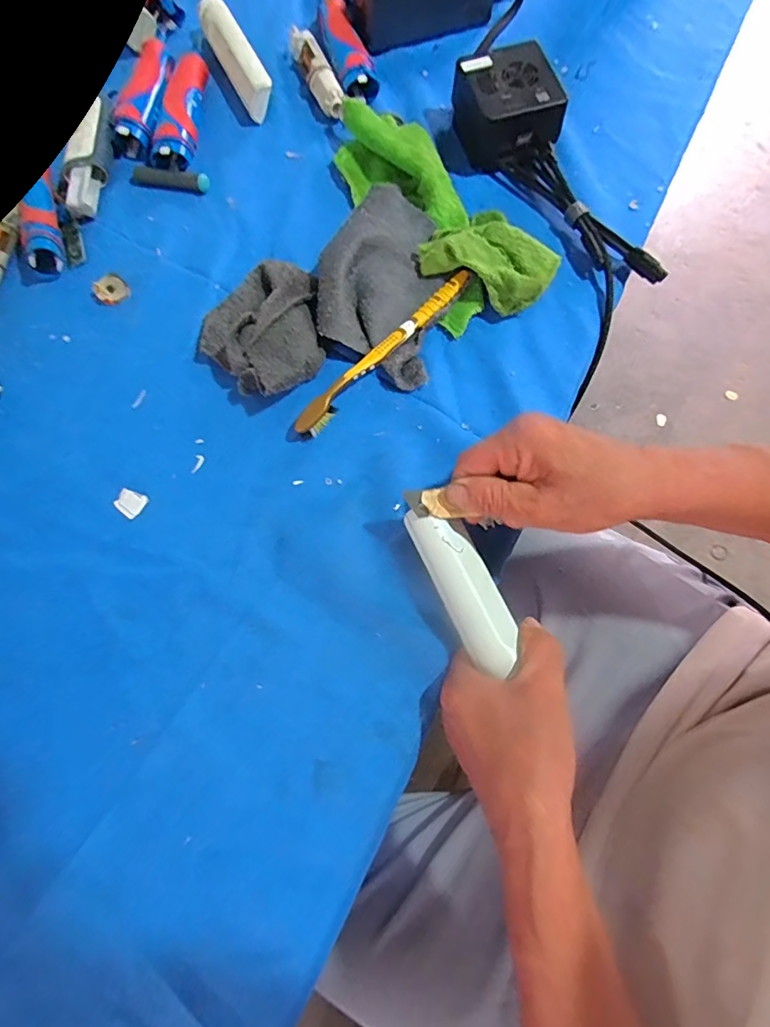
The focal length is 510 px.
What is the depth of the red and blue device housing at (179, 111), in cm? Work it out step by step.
Edge pixels: (190, 51), (170, 168)
Actual size across the view ≈ 10.8 cm
Size in pixels = sqrt((190 - 170)^2 + (168 - 51)^2) = 119 px
Depth = focal length * actual size / size in pixels = 510 * 10.8 / 119 = 46.3 cm
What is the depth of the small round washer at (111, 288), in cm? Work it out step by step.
Edge pixels: (91, 290), (131, 290)
Actual size across the view ≈ 3.3 cm
Size in pixels = 131 - 91 = 40 px
Depth = focal length * actual size / size in pixels = 510 * 3.3 / 40 = 42.1 cm
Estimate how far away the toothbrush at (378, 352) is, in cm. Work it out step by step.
Edge pixels: (297, 434), (466, 270)
Actual size across the view ≈ 18.2 cm
Size in pixels = sqrt((466 - 297)^2 + (434 - 270)^2) = 235 px
Depth = focal length * actual size / size in pixels = 510 * 18.2 / 235 = 39.5 cm
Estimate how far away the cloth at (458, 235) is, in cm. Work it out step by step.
Edge pixels: (343, 99), (546, 291)
Actual size across the view ≈ 22.9 cm
Size in pixels = sqrt((546 - 343)^2 + (291 - 99)^2) = 279 px
Depth = focal length * actual size / size in pixels = 510 * 22.9 / 279 = 41.9 cm
